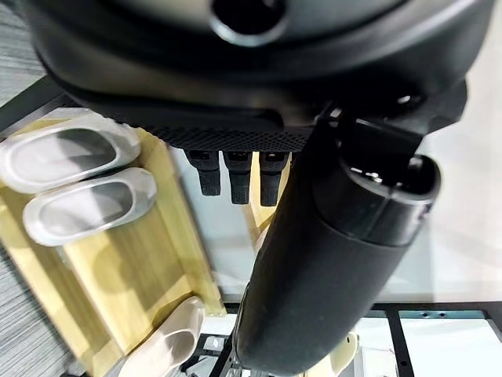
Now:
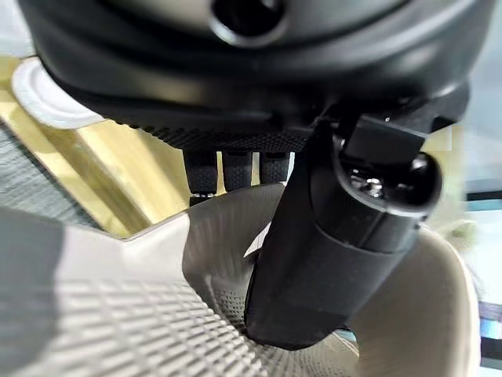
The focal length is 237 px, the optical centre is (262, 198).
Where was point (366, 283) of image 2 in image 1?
on the gripper
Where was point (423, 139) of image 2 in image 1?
on the gripper
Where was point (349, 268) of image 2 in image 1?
on the gripper
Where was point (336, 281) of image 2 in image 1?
on the gripper
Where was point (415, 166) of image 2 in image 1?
on the gripper
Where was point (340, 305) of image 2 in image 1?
on the gripper
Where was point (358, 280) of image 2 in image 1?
on the gripper
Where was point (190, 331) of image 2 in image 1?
out of view
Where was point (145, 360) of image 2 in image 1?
out of view
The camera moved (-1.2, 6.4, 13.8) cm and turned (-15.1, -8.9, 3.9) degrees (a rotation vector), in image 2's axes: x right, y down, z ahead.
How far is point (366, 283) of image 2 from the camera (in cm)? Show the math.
Same point in image 1: it moves with the camera, so can't triangulate
Estimated depth ≈ 7.0 cm
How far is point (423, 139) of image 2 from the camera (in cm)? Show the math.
Same point in image 1: it moves with the camera, so can't triangulate
Estimated depth ≈ 5.5 cm
